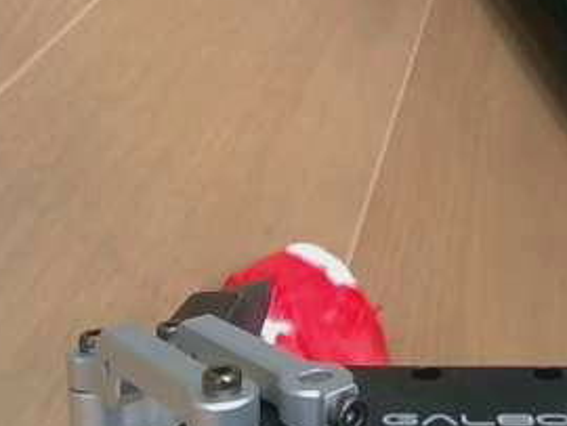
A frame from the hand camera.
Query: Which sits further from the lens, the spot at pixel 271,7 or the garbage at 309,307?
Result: the spot at pixel 271,7
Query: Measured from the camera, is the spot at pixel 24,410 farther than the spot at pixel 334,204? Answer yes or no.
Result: no
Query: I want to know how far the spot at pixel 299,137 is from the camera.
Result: 36.7 cm
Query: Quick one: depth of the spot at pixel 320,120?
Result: 38.2 cm
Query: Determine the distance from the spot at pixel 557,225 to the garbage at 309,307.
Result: 21.0 cm
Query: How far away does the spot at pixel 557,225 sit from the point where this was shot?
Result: 42.8 cm
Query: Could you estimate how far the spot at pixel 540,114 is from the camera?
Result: 48.9 cm
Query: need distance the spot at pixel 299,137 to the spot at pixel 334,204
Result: 3.6 cm
